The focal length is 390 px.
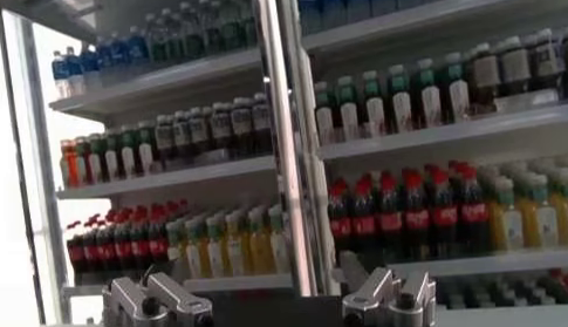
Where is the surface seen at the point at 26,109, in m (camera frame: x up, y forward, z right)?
(0.312, 2.138, -1.487)

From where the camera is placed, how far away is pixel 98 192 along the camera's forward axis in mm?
1343

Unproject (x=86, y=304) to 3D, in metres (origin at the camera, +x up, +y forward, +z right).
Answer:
(-0.801, 2.097, -1.130)

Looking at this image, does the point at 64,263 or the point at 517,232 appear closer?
the point at 517,232

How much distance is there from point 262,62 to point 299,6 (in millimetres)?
236

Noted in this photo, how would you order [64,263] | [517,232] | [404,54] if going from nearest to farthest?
[517,232], [404,54], [64,263]

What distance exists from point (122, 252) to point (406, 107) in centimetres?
103.4

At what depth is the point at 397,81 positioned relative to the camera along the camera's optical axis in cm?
113.8

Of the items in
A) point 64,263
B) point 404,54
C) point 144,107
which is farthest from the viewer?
point 64,263

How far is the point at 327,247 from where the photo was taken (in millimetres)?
1130

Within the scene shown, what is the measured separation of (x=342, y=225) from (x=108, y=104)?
102.7 centimetres

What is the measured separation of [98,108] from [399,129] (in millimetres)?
1175

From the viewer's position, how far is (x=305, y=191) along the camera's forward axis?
1.127 meters

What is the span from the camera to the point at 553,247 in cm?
99.9

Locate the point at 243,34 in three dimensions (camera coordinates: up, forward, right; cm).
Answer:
(41.9, 127.9, -13.7)

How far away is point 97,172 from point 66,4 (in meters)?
0.702

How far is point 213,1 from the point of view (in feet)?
4.276

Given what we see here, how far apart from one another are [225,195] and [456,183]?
2.807ft

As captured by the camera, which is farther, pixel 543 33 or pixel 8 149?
pixel 8 149

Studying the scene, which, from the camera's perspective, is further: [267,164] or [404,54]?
[404,54]

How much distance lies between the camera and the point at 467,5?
1084 millimetres

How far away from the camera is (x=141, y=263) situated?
1.294m

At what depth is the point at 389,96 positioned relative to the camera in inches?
45.17
